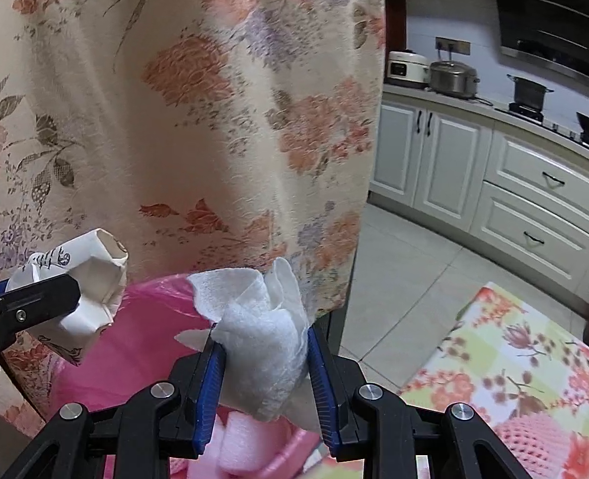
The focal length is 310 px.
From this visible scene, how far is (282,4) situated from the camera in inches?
11.16

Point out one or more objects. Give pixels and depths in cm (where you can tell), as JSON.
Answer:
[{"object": "crumpled white tissue", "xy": [259, 328], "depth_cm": 9.8}, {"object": "floral cloth", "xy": [537, 403]}, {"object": "cup", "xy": [85, 288], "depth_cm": 13.0}, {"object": "pink foam net", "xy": [527, 442]}]

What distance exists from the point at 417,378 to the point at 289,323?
0.252 m

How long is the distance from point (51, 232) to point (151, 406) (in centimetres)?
25.3

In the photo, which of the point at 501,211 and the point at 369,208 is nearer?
the point at 501,211

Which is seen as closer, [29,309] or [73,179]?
[29,309]

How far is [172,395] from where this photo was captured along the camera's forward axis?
0.070m

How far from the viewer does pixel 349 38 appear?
37.9cm

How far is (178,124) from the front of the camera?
0.260m

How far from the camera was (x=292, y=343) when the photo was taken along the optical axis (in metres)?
0.102

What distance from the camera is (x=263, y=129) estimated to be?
1.068ft

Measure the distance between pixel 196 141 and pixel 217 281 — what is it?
0.192m

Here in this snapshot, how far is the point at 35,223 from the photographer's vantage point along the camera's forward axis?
0.201 meters

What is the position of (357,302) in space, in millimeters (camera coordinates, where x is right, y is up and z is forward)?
(267, -261, 1245)

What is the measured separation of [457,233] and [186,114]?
1687 mm

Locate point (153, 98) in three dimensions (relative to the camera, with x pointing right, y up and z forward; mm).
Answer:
(-128, 135, 244)

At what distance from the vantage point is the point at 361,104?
0.453 metres
